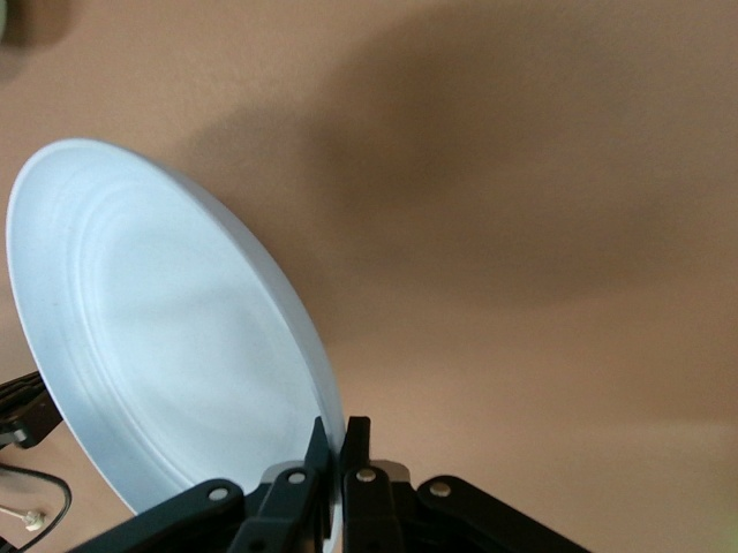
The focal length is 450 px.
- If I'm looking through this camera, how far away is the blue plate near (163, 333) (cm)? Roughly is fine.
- 23 centimeters.
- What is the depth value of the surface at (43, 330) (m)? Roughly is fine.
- 0.23 meters.
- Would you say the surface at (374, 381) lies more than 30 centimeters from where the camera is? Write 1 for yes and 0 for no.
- 1
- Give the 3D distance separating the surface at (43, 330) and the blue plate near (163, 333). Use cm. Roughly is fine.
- Estimated: 6 centimeters.
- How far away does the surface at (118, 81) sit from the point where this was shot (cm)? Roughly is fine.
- Around 30 centimeters.
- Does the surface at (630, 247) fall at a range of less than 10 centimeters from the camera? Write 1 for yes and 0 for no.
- 0
